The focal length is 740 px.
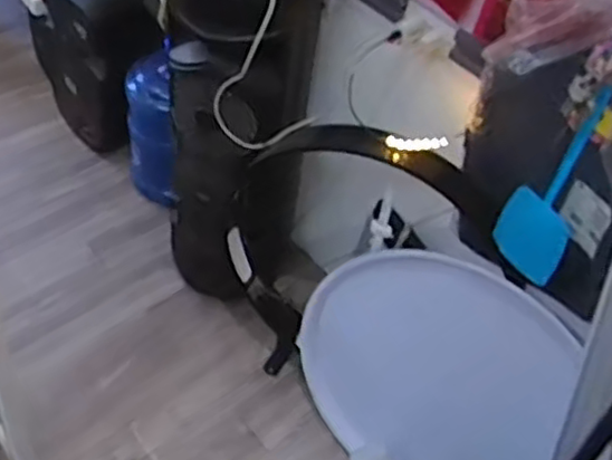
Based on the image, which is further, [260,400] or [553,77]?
[260,400]

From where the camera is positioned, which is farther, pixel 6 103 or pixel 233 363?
pixel 6 103

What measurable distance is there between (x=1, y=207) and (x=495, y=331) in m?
1.264

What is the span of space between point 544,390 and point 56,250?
1204 millimetres

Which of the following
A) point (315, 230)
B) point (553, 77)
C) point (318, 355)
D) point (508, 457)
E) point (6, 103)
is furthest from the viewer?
point (6, 103)

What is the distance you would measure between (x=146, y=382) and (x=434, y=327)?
25.07 inches

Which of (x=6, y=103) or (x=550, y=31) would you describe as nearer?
(x=550, y=31)

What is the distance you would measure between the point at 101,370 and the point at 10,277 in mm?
455

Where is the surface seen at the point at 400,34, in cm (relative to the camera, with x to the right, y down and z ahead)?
(16.7, -34.8, 130.8)

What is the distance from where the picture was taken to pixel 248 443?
1.644 metres

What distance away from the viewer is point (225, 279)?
1.676 m

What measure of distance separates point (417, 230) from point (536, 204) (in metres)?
0.428

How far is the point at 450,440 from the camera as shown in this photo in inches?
59.09

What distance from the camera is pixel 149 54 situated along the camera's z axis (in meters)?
1.832

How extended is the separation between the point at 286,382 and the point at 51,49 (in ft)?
3.701

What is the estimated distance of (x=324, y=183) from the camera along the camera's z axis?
5.470 feet

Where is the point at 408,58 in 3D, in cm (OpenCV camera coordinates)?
(17.3, -29.2, 125.8)

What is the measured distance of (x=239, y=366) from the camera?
1671 millimetres

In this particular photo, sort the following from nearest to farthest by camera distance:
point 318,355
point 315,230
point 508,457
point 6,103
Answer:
point 508,457, point 318,355, point 315,230, point 6,103

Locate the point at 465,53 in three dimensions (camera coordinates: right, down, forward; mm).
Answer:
(258, -288, 1206)

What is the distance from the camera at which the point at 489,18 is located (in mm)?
1083

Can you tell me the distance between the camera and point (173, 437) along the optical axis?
5.314 ft

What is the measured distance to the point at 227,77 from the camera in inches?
51.47
